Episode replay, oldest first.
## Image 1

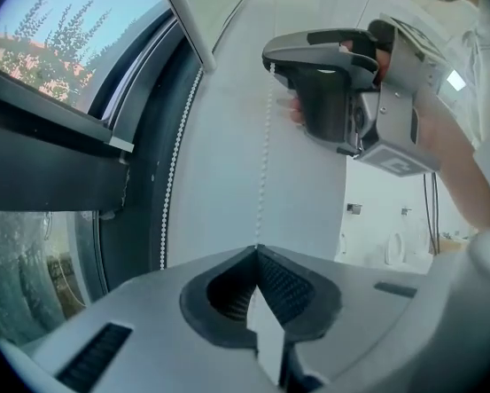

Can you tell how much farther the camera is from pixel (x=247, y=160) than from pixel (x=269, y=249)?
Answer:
2.3 inches
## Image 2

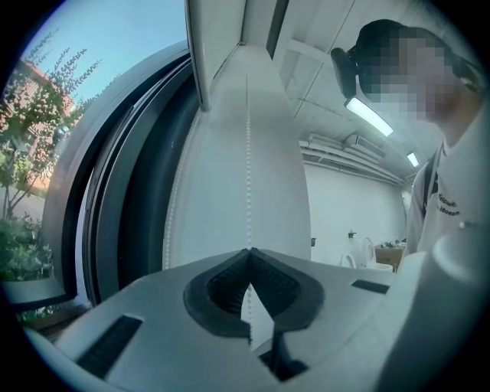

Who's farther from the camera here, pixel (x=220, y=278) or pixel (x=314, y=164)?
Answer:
pixel (x=314, y=164)
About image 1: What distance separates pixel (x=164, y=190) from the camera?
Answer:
6.4 inches
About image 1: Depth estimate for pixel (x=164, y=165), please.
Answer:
6.0 inches
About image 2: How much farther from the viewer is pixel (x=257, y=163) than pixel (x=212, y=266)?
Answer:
4.5 inches
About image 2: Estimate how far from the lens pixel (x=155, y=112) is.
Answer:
5.2 inches
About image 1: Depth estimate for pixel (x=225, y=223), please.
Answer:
6.6 inches
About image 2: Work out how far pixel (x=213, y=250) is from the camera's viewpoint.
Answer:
5.9 inches
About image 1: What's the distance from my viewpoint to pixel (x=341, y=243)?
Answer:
49.6 inches
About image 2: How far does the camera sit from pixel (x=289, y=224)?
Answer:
6.3 inches
